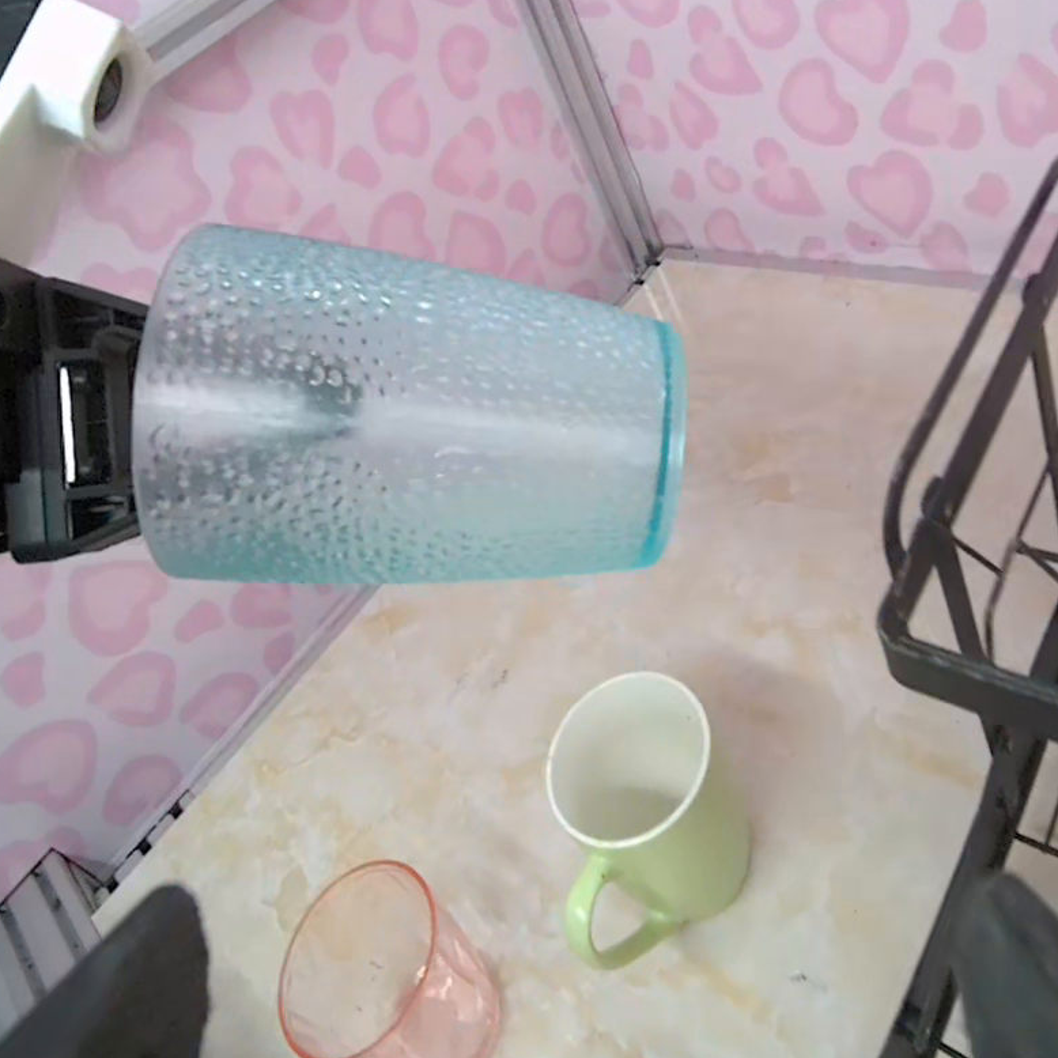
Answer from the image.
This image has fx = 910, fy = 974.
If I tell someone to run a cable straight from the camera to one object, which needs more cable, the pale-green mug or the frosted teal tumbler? the pale-green mug
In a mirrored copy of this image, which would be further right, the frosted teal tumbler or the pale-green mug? the frosted teal tumbler
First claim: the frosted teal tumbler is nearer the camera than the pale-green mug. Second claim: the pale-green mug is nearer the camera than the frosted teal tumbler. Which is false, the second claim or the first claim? the second claim
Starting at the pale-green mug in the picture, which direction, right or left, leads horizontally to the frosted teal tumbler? left
